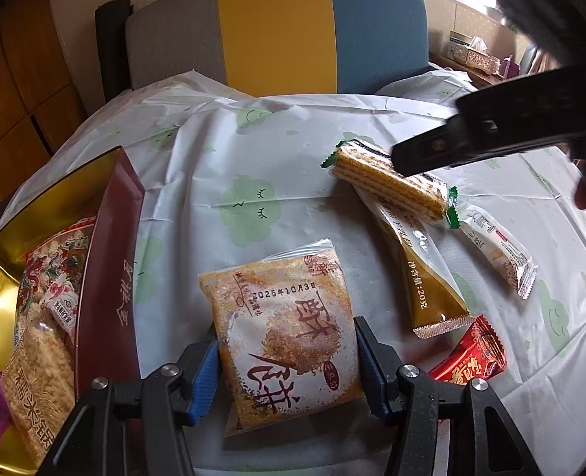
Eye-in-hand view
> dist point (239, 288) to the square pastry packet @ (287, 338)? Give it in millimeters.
31 millimetres
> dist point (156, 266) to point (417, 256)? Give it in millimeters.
165 millimetres
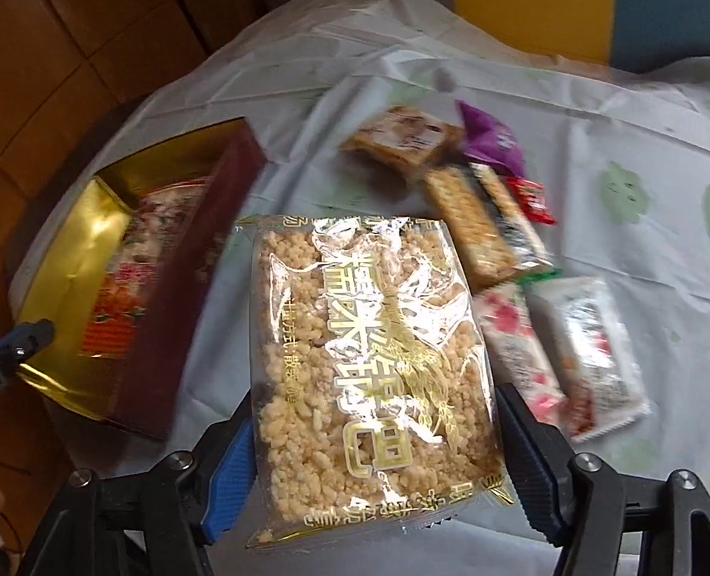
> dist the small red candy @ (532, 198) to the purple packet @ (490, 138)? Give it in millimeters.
50 millimetres
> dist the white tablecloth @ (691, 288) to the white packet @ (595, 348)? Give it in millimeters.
98 millimetres
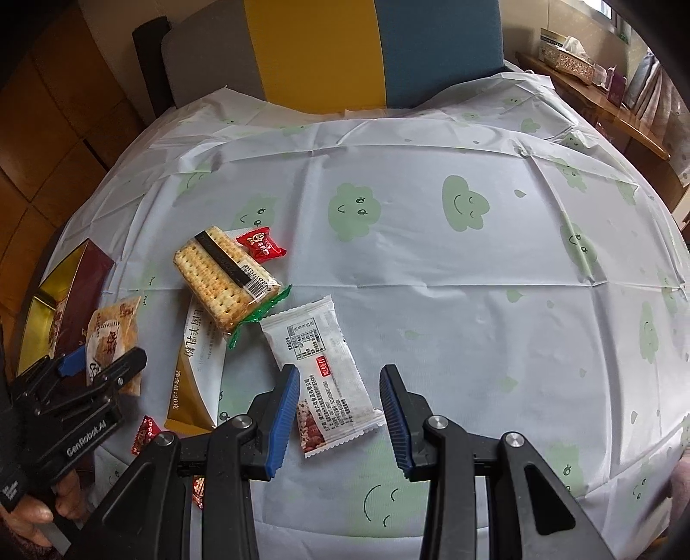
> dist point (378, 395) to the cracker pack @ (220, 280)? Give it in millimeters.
127 millimetres
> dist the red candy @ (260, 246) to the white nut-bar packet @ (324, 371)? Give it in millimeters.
106 millimetres
